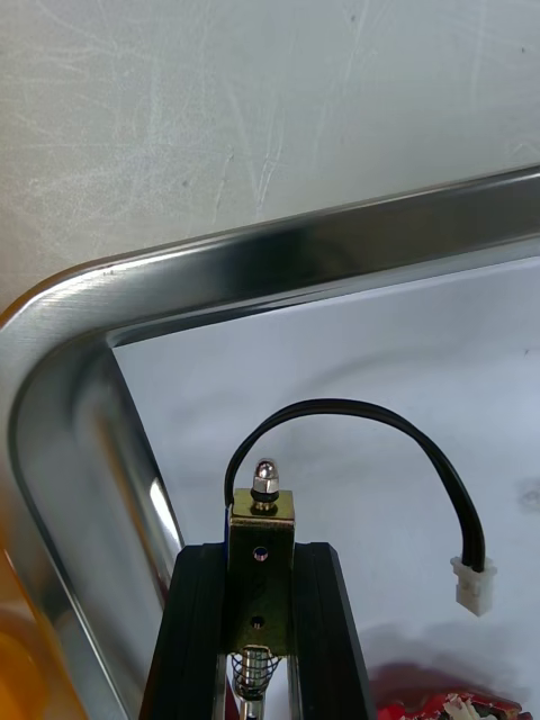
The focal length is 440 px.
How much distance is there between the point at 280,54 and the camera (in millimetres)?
93

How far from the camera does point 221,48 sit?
0.093 meters

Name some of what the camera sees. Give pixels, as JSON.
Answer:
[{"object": "black cable", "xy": [372, 411]}]

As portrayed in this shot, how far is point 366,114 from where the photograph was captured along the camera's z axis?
0.319 ft

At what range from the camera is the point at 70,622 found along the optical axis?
0.101 m

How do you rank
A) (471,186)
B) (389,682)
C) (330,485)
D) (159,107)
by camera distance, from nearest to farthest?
(471,186) → (159,107) → (330,485) → (389,682)

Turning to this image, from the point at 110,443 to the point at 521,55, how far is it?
129mm

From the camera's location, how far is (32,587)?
9.7 centimetres

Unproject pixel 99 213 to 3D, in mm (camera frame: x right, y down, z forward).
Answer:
(-37, -31, 102)

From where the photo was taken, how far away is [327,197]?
102 millimetres

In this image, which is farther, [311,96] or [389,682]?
[389,682]

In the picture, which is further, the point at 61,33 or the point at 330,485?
the point at 330,485

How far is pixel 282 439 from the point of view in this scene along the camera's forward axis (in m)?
0.119

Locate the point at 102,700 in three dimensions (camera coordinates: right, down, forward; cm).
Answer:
(-3.9, 8.7, 10.9)

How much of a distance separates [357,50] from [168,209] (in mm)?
53

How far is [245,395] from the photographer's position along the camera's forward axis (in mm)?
115

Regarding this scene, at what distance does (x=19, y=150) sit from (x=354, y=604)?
0.155m

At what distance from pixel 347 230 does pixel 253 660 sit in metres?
0.090
